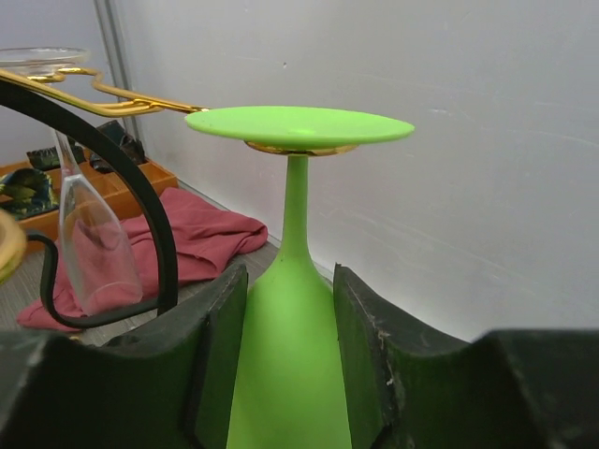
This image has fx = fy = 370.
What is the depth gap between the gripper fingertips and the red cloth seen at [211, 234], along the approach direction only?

approximately 23.4 cm

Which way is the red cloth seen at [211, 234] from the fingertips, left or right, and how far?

left 11.2 cm

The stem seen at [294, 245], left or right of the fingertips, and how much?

right 0.2 cm

